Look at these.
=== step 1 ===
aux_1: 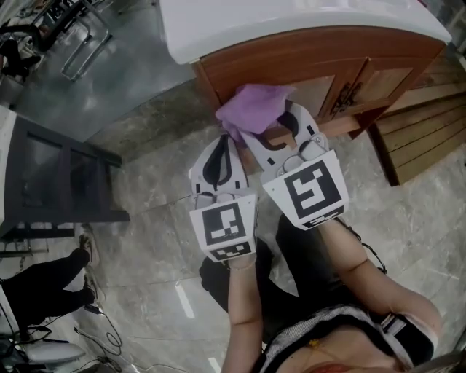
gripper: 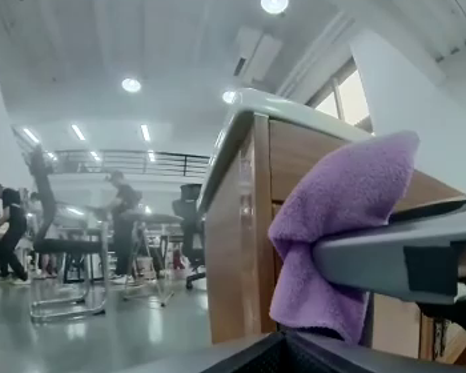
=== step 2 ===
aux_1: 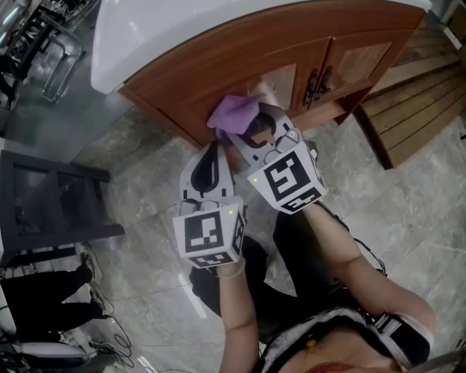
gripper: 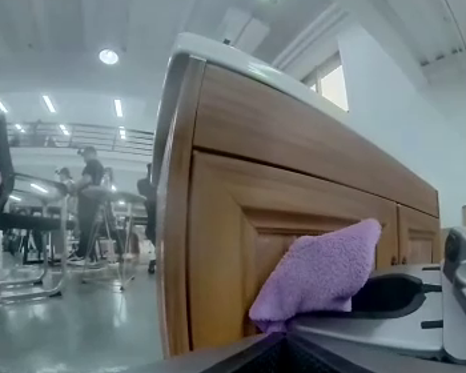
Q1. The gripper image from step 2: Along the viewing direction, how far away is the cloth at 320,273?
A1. 102 mm

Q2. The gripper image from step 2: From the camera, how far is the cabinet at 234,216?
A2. 132 mm

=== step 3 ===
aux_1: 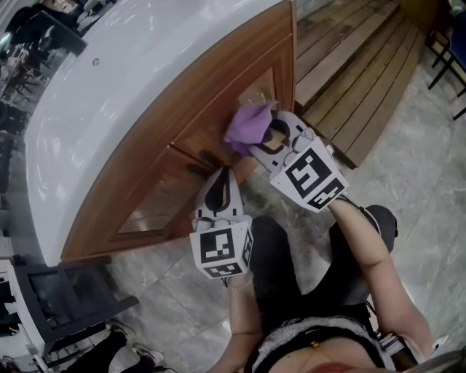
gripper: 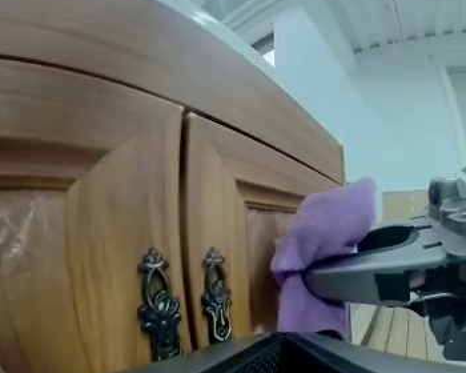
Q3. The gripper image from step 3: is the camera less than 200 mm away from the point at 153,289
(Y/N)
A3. Y

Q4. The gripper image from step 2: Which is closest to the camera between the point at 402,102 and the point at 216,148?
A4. the point at 216,148

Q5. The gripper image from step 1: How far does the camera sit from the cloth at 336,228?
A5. 94 mm

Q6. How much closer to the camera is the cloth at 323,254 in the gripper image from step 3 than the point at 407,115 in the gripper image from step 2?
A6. 1913 mm

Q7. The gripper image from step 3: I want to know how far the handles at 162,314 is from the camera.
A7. 82 mm

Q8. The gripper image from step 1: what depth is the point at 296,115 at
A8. 173 mm

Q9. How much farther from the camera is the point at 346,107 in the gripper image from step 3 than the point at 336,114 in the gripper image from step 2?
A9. 2079 mm

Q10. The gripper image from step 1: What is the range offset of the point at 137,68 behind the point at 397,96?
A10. 2569 mm

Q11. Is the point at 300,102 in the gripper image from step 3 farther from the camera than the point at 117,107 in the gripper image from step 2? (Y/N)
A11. N

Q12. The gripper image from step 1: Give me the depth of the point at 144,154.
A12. 6156 mm

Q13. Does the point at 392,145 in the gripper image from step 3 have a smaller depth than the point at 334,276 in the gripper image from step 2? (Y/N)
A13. N

